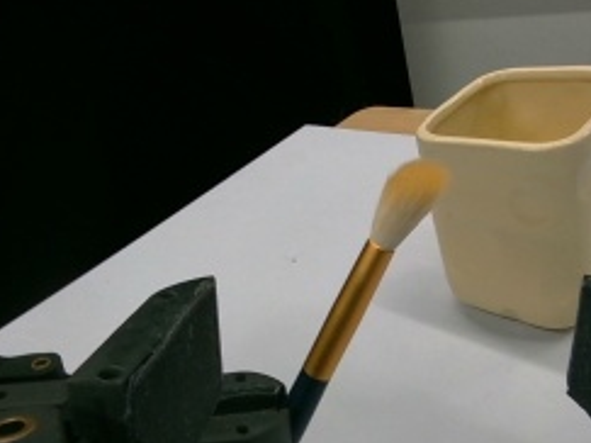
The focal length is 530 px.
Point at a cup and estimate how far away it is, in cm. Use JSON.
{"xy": [555, 161], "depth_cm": 20.7}
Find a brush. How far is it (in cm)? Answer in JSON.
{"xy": [414, 186], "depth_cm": 10.6}
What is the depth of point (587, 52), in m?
1.308
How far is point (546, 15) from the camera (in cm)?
131.1
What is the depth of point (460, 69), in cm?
153.9
